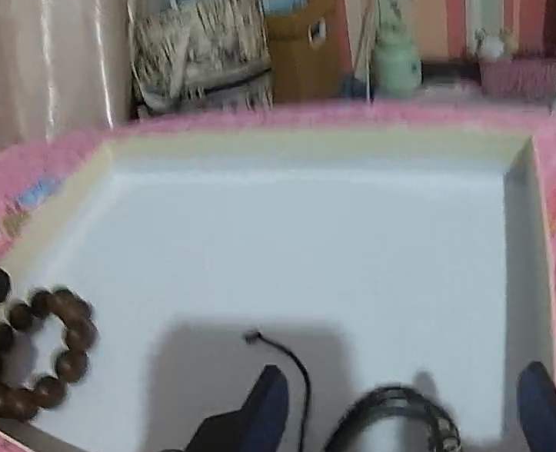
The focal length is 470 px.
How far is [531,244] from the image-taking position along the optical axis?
0.710 ft

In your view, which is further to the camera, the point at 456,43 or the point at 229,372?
the point at 456,43

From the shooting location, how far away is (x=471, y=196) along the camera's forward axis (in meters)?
0.268

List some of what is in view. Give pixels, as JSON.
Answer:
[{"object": "bead bracelet", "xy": [38, 357]}]

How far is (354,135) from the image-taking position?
0.972 ft

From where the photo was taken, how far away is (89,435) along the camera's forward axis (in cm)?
21.0

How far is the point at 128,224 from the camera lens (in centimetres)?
33.6

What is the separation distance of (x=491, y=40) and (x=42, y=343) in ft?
3.374

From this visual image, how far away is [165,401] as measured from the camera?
0.215 metres

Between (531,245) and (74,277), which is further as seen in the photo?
(74,277)

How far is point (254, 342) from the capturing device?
0.229m

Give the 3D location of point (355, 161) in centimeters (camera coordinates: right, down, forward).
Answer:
(5.0, -4.3, 30.5)

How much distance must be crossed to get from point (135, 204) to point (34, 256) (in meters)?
0.089

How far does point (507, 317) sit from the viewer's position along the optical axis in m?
0.199

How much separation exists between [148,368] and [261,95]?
2.269ft

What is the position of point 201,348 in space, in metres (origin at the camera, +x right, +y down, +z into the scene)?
(-0.041, 0.061, 0.235)

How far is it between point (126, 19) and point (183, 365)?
0.651 meters

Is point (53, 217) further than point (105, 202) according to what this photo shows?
No
